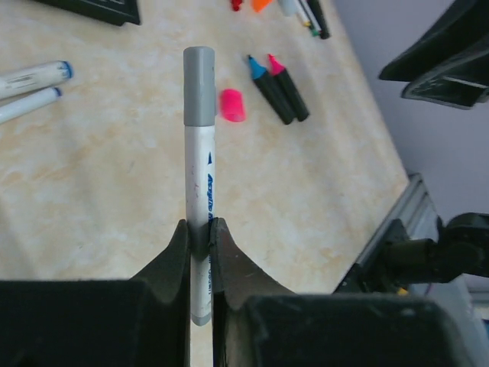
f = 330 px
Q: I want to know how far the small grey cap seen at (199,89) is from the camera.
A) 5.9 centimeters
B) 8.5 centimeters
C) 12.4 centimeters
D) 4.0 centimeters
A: C
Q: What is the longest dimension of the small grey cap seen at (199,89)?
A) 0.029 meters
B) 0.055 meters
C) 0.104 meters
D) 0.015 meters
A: A
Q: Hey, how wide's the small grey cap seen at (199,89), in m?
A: 0.012 meters
